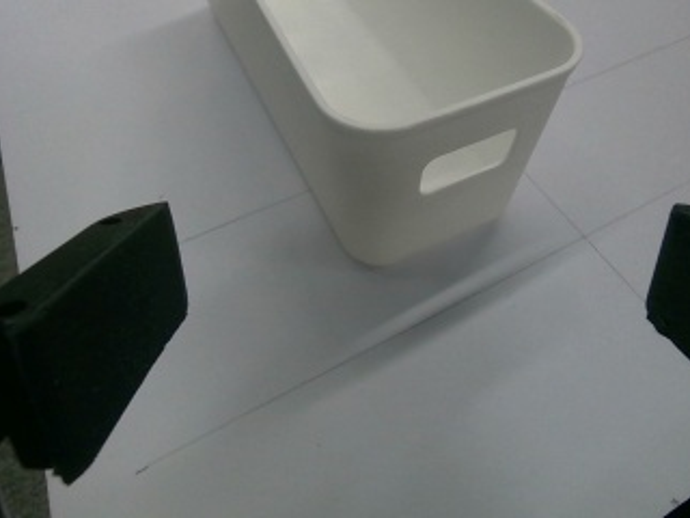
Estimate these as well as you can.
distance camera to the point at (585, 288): 208 mm
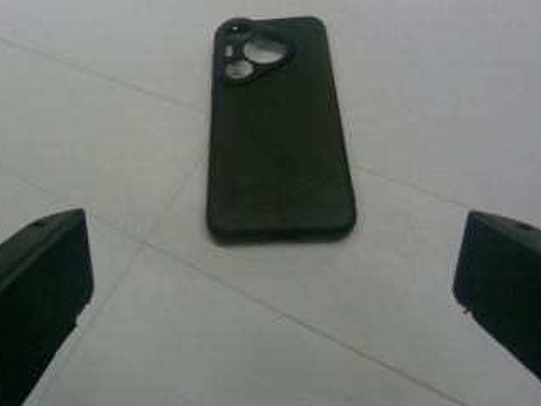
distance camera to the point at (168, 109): 239 mm
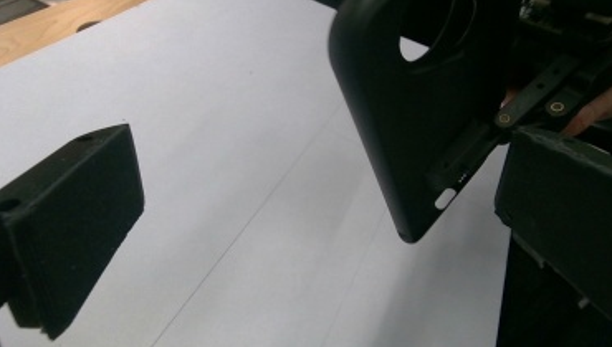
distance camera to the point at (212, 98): 371 mm
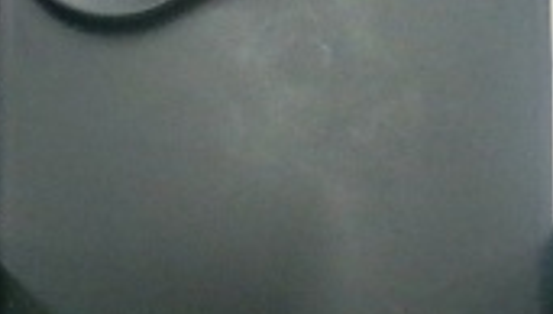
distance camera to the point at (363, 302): 81 mm
